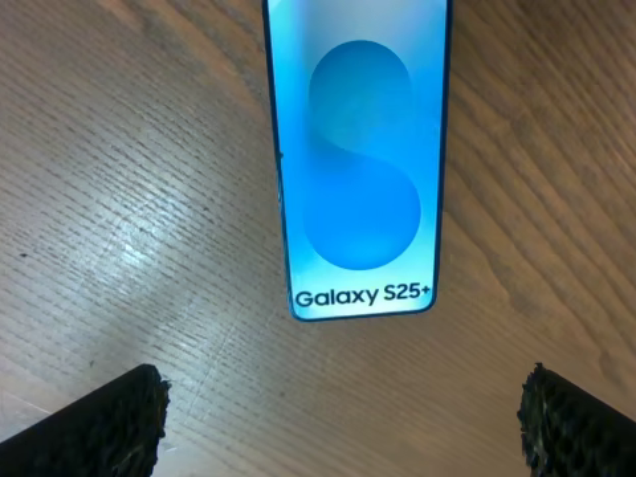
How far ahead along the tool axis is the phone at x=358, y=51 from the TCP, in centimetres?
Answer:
Approx. 11.8 centimetres.
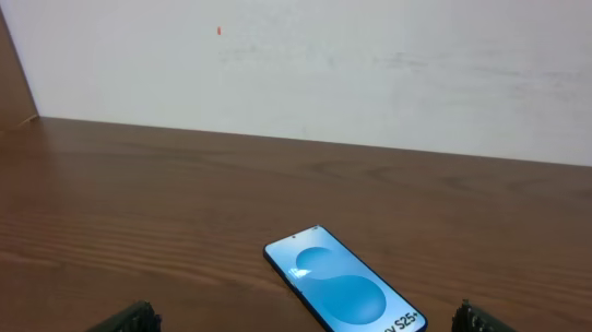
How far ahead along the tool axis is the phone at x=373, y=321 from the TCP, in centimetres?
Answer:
Approx. 14.2 centimetres.
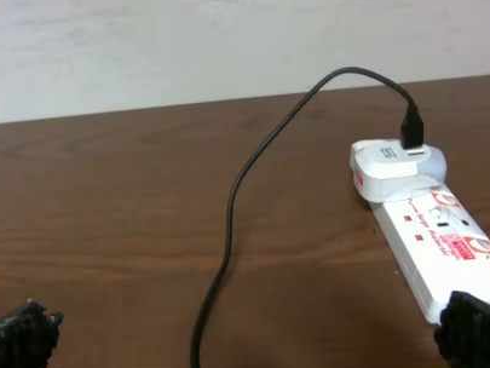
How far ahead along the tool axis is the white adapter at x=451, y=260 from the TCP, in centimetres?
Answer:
Approx. 15.2 centimetres.
